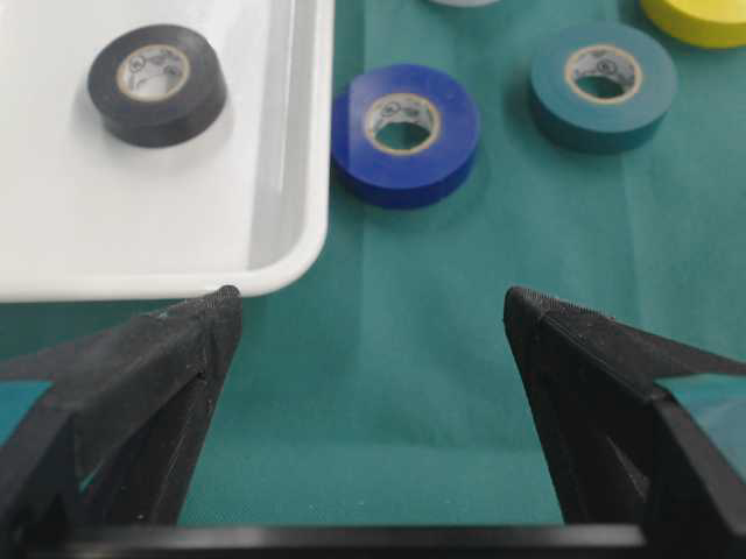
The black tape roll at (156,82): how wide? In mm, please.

Roughly 64 mm.

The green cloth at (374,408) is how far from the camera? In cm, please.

Roughly 31.3 cm.

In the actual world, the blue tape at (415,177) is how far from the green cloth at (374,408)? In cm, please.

Roughly 10.8 cm.

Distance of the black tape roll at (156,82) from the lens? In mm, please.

Roughly 395 mm.

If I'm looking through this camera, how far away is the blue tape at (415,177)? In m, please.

Roughly 0.345 m.

